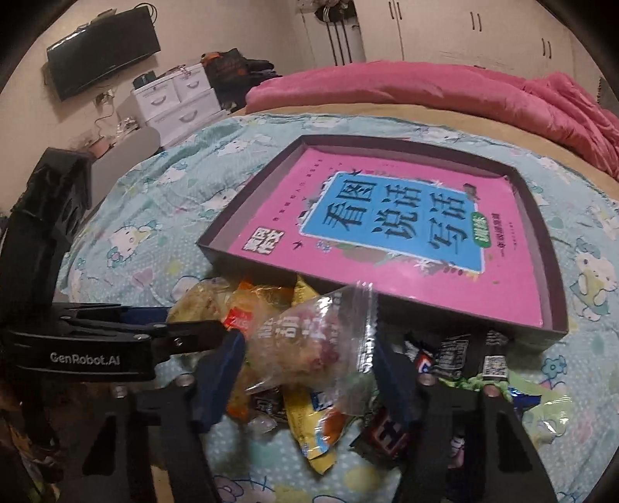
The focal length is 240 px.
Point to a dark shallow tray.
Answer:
(549, 248)

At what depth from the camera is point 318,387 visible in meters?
0.106

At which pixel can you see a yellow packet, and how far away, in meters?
(310, 422), 0.099 meters

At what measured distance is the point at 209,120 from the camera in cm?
123.3

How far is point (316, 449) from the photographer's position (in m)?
0.089

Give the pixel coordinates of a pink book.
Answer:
(387,217)

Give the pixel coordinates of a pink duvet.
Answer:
(464, 89)

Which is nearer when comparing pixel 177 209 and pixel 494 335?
pixel 494 335

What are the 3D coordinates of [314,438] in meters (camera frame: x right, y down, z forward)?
(0.004, 0.080, 0.093)

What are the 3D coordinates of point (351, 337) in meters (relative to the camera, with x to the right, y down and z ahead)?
(0.020, 0.031, 0.105)

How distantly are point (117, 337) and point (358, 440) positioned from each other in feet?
0.418

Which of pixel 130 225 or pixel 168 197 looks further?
pixel 168 197

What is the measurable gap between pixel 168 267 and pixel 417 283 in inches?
9.54

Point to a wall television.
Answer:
(105, 47)

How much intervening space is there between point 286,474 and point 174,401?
0.326 ft

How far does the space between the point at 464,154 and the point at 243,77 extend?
1.993 metres

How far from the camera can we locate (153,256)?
0.249 meters

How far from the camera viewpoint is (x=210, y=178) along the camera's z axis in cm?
34.0

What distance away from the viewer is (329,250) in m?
0.199

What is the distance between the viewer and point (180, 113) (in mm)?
1055

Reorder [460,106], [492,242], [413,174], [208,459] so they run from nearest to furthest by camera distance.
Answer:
[208,459]
[492,242]
[413,174]
[460,106]

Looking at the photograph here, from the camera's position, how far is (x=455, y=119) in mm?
359
